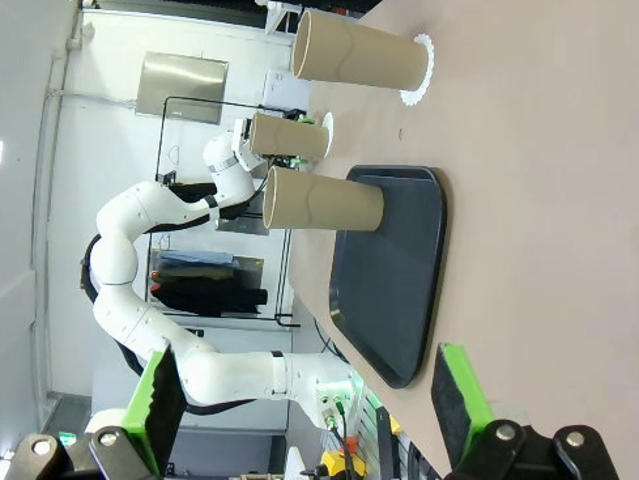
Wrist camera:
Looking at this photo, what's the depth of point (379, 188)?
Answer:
66cm
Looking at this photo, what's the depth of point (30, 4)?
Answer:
263cm
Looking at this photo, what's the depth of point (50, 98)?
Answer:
348cm
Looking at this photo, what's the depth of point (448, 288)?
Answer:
48cm
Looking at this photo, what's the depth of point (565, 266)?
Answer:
32cm
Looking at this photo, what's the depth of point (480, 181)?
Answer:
44cm
